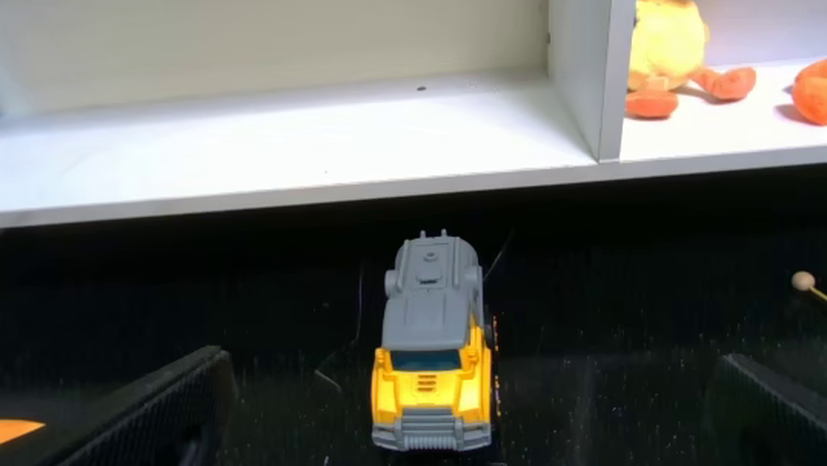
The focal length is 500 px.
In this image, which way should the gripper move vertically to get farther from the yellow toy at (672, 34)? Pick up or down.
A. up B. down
B
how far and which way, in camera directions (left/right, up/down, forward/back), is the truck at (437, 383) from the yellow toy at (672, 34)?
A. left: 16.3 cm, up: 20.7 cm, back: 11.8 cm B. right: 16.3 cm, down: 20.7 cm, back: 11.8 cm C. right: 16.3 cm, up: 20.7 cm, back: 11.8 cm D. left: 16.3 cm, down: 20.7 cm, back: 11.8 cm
D
